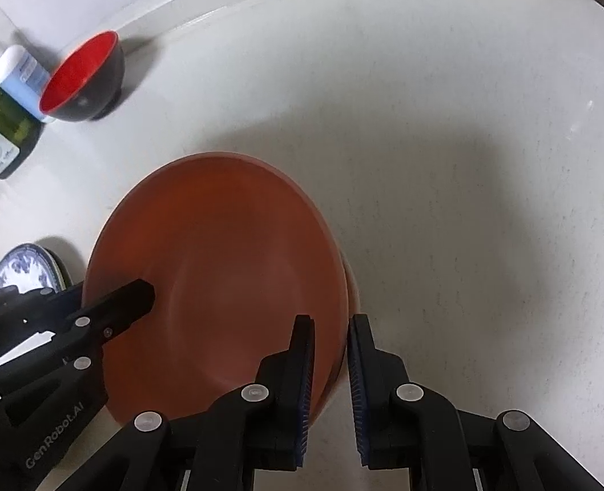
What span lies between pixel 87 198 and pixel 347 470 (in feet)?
1.06

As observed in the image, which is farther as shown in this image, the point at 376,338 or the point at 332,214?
the point at 332,214

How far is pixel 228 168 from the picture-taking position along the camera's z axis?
0.15m

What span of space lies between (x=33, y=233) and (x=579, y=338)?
500 millimetres

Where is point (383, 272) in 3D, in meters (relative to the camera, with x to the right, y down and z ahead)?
(0.048, 0.016, 0.202)

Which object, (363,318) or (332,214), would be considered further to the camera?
(332,214)

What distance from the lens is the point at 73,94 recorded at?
27.3 centimetres

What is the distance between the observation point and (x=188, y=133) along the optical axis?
11.33 inches

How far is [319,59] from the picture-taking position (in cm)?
27.8

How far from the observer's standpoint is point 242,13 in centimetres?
34.2

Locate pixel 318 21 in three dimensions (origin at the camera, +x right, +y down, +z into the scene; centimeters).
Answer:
(1.3, -22.2, 30.0)

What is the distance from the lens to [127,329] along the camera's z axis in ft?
0.48

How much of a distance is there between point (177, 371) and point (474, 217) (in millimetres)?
189

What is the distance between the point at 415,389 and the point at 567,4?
1.413 feet

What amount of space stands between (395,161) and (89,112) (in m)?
0.32

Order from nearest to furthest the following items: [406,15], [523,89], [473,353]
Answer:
[473,353], [523,89], [406,15]

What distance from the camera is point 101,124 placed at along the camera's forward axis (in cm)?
34.1

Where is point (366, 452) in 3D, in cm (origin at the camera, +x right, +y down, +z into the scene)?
(1.4, 4.6, 6.8)

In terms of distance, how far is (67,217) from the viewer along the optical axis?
0.30 meters

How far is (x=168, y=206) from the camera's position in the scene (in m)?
0.16

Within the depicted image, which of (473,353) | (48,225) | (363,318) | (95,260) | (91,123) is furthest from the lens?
(91,123)

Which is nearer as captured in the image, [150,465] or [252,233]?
[150,465]

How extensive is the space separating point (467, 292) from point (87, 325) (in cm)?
19.2
